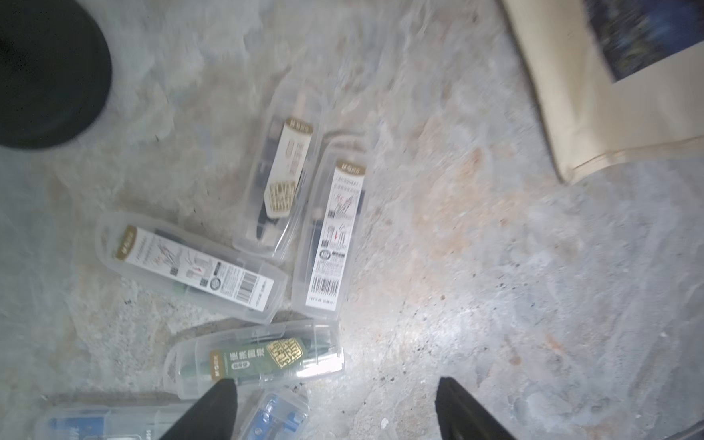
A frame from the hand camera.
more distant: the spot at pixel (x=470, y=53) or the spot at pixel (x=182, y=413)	spot at pixel (x=470, y=53)
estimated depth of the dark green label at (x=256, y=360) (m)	0.203
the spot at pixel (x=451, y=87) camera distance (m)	0.247
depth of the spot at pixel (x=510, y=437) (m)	0.065
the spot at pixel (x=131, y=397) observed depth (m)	0.191
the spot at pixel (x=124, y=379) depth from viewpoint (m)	0.191
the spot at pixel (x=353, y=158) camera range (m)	0.229
